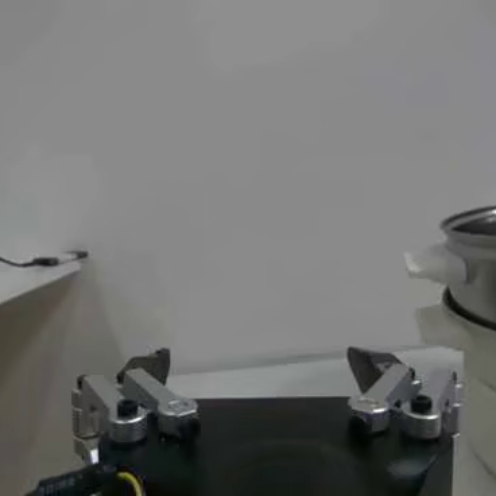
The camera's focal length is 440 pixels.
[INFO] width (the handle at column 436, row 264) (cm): 4.8
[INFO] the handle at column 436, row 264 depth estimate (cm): 38.6
